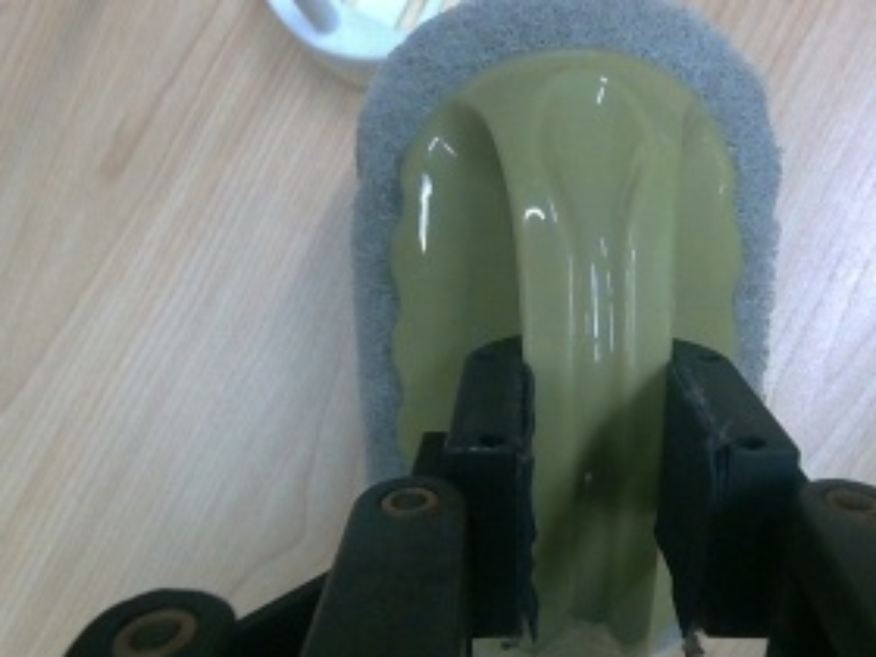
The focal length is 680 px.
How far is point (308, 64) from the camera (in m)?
0.207
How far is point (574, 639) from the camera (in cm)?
10.2
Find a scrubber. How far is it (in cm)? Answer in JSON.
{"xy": [567, 151], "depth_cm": 9.4}
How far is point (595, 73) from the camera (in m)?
0.096
